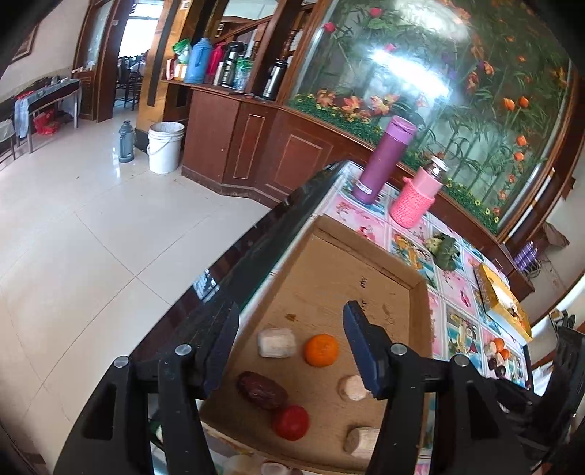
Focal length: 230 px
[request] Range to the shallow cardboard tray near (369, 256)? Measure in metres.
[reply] The depth is 0.336 metres.
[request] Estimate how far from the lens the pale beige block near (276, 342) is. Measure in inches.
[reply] Estimated at 7.2 inches.
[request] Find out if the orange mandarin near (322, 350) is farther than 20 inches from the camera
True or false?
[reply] false
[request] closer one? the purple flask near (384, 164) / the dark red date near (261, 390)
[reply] The dark red date.
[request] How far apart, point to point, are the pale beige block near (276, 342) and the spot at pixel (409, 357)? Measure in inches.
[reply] About 5.4 inches apart.
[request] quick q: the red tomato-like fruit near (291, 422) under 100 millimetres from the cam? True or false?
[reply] false
